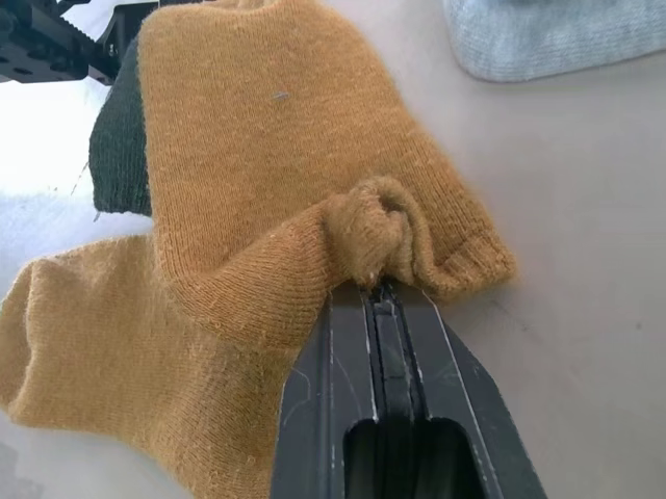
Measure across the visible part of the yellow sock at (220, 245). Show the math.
Physical span ≈ 16.1 cm
Edge pixels: (25, 424), (394, 87)
Apparent span = √((394 − 25)² + (424 − 87)²) = 500 px
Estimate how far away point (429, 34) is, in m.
0.14
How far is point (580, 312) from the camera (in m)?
0.09
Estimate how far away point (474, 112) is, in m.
0.12
